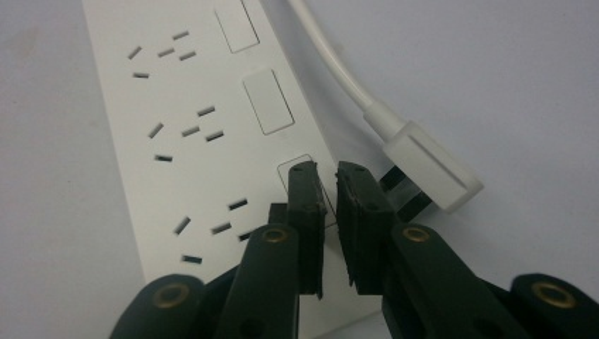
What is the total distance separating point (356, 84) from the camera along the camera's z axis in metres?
0.13

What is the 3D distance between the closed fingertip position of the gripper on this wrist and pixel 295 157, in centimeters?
1.8

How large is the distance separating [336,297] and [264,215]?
1.55 inches

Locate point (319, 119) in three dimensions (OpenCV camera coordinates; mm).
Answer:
(10, -25, 153)

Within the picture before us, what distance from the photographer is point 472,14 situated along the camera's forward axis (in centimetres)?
16.1

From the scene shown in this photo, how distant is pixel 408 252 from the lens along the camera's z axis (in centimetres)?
6.3

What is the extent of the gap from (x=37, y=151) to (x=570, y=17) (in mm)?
286

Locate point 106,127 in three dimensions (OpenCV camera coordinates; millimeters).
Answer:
(-102, -22, 163)

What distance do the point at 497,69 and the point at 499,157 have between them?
4.6 centimetres

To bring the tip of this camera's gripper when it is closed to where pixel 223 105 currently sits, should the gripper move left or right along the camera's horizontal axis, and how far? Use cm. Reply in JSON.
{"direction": "left", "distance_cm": 4.1}

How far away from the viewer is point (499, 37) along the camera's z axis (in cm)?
15.6

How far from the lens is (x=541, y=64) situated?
150 millimetres

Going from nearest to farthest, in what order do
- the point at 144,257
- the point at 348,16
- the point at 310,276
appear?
the point at 310,276, the point at 144,257, the point at 348,16

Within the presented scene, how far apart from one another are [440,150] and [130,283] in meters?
0.14

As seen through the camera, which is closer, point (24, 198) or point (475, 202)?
point (475, 202)

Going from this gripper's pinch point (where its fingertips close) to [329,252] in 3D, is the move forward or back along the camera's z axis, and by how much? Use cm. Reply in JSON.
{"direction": "back", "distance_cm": 1.7}

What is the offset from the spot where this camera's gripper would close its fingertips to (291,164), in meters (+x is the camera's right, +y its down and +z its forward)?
(-0.012, -0.008, 0.009)

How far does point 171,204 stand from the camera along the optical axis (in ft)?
0.41

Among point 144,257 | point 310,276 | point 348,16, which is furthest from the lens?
point 348,16

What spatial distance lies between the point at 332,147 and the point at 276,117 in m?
0.04

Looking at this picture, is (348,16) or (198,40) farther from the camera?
(348,16)

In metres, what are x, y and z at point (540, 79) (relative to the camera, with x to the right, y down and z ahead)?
(0.117, -0.043, 0.148)

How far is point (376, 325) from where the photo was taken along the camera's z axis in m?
0.13

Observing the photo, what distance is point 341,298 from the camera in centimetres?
10.8

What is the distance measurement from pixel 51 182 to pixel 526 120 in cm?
23.6

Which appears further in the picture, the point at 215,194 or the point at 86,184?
the point at 86,184

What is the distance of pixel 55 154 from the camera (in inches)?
6.34
